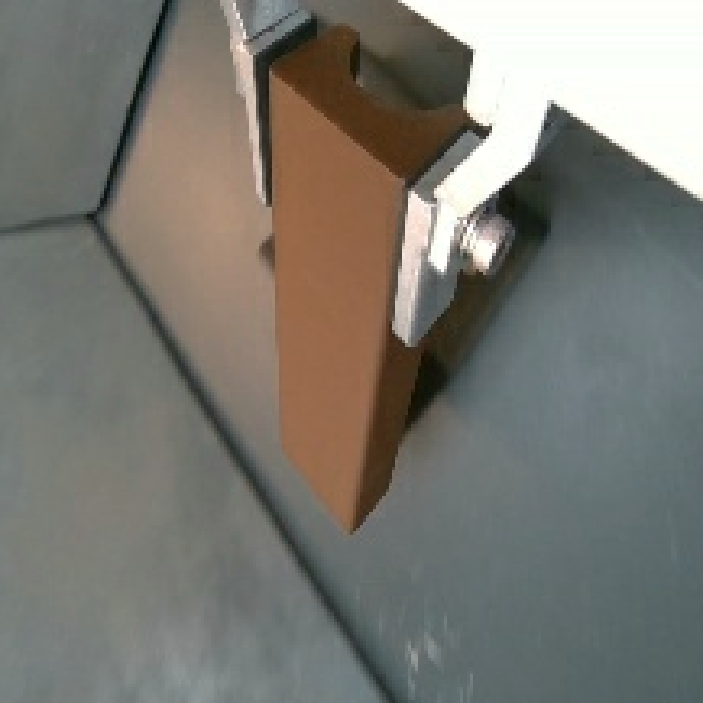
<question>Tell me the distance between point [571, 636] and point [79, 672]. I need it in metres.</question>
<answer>A straight line from point [571, 636] to point [79, 672] would be 0.299 metres long.</answer>
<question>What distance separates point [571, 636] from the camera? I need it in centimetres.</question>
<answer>Point [571, 636] sits 27.2 centimetres from the camera.</answer>
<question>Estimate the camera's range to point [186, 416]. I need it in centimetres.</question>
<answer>Point [186, 416] has a depth from the camera of 37.5 centimetres.</answer>
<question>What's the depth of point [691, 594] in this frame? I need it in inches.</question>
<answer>The depth of point [691, 594] is 9.6 inches.</answer>
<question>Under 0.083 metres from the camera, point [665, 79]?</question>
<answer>yes</answer>
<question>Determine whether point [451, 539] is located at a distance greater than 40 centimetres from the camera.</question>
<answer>no</answer>
